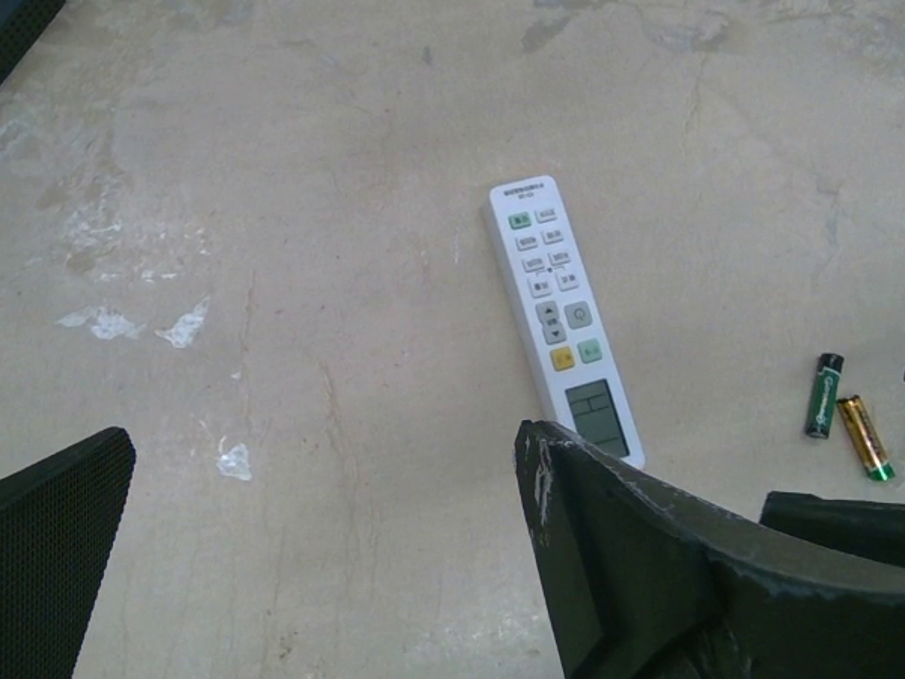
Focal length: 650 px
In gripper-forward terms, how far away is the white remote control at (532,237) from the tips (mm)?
It's 160 mm.
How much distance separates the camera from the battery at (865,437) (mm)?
Roughly 320 mm.
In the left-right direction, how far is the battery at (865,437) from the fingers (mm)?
Should be 258 mm right.
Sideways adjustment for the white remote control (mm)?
89 mm right, approximately.
